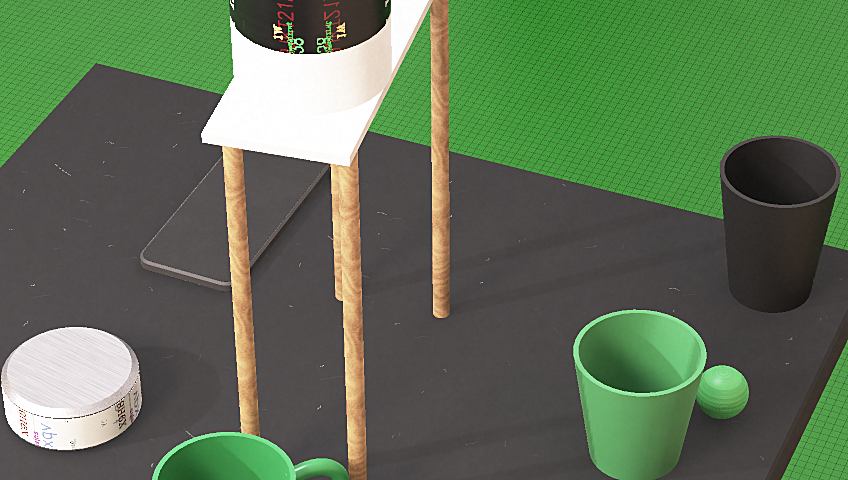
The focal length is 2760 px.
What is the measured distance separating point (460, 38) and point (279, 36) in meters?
2.069

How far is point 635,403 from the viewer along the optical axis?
1618 mm

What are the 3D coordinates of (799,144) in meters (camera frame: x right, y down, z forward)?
(0.243, -0.062, 1.783)

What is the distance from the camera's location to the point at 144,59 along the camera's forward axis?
349.5 centimetres

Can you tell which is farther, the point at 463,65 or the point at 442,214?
the point at 463,65

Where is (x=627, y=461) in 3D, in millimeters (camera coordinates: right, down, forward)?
(122, 133, 1658)

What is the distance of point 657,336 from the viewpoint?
1677 mm

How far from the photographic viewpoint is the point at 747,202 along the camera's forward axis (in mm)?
1735

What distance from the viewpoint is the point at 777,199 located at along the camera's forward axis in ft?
5.934

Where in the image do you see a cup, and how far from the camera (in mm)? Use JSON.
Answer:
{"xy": [776, 218], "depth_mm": 1734}

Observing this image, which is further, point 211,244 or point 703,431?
point 211,244

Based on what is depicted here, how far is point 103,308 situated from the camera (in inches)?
71.05

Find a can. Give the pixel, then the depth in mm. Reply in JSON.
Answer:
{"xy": [71, 389], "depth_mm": 1689}

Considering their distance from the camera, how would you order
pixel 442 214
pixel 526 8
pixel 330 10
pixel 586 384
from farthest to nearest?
pixel 526 8 → pixel 442 214 → pixel 586 384 → pixel 330 10

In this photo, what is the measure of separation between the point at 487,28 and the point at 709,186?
425mm

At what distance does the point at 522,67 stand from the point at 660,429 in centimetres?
186.6

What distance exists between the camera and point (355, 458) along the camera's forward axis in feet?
5.342

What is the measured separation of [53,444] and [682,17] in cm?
199.5

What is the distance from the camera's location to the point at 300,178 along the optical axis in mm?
1900
